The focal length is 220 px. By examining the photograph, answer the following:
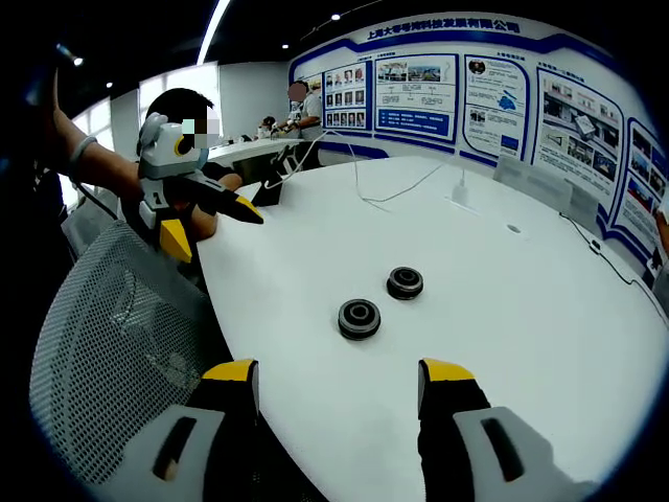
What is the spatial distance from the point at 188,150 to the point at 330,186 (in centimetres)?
44.3

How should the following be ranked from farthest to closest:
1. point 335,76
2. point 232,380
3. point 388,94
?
point 335,76 → point 388,94 → point 232,380

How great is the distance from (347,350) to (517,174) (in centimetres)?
109.6

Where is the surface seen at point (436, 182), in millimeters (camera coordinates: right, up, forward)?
(336, 262, 675)

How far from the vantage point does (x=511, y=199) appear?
2.026 feet

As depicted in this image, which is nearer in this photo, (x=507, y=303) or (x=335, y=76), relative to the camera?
(x=507, y=303)

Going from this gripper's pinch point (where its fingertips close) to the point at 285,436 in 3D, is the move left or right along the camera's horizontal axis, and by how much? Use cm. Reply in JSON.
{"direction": "left", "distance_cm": 4.5}

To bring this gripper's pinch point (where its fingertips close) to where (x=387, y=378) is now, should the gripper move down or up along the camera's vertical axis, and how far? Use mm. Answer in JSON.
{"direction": "down", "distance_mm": 45}

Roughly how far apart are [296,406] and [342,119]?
11.493 ft

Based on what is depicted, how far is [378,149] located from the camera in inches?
103.81

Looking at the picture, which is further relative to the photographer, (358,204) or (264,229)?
(358,204)

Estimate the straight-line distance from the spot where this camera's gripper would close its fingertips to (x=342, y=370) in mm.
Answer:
69

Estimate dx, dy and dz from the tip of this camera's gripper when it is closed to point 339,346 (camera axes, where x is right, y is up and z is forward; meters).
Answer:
(-0.003, -0.024, 0.079)

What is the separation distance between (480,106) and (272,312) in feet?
7.708

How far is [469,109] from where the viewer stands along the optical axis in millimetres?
1482

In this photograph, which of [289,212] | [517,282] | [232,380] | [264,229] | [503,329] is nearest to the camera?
[232,380]

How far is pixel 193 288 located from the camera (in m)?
0.248

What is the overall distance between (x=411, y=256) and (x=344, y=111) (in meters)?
3.261

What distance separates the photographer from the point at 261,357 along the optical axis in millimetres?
191

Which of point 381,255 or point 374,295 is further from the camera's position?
point 381,255

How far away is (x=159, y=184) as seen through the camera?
0.584 ft

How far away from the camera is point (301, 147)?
2284 mm

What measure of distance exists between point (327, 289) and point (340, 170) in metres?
0.604

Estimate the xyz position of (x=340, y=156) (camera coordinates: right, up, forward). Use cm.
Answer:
(2.9, 162.9, 325.0)

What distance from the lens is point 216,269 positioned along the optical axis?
11.92 inches

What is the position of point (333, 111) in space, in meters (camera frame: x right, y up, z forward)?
(-0.069, 2.299, 2.898)

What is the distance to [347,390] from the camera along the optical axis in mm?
166
